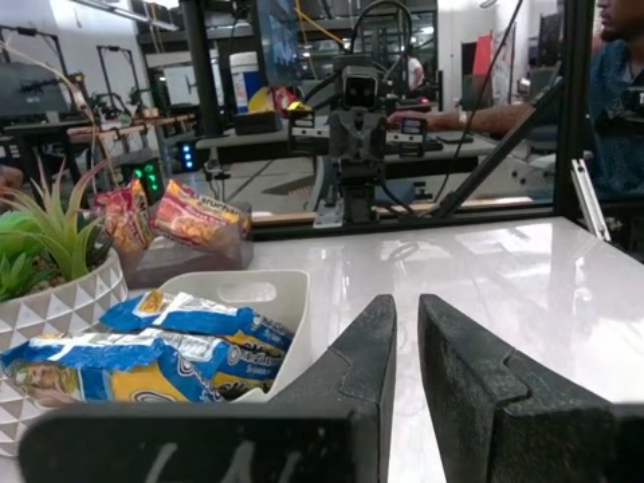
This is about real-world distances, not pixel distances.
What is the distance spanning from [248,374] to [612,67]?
105.7cm

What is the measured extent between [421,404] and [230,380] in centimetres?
15.3

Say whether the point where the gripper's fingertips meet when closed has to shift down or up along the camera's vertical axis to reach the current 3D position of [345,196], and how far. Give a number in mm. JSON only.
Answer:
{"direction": "up", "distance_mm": 99}

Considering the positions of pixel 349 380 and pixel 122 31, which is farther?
pixel 122 31

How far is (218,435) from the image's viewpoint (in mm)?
37

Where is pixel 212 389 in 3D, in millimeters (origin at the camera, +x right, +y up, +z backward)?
(-64, -88, -266)

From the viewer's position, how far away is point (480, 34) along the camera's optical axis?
14.422 feet

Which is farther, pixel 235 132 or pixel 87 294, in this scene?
pixel 235 132

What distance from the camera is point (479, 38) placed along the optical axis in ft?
14.578

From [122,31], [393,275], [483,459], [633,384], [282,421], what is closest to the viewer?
[282,421]

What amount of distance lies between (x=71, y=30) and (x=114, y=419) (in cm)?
559.2

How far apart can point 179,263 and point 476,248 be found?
1.405 feet

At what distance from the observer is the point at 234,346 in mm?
301

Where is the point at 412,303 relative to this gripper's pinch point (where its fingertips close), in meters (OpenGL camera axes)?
(0.084, -0.053, -0.391)

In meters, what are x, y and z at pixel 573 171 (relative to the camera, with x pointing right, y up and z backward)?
(0.421, 0.118, -0.686)

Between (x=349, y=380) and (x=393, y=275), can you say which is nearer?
(x=349, y=380)

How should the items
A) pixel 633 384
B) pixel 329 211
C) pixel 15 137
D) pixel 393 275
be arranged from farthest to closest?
pixel 15 137
pixel 329 211
pixel 393 275
pixel 633 384

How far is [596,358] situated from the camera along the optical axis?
0.359 metres

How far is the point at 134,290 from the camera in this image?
641mm

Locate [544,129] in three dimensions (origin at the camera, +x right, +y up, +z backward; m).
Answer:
(0.428, 0.217, -0.797)

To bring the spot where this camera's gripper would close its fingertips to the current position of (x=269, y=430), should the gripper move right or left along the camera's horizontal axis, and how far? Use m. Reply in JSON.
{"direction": "left", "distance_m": 0.026}

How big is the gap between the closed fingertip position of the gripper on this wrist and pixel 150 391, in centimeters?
17.8

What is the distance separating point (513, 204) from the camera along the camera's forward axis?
778mm

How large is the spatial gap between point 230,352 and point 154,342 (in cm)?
6.7

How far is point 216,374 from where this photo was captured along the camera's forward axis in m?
0.282

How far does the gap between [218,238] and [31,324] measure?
31.6 centimetres

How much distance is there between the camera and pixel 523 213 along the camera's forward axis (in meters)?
0.732
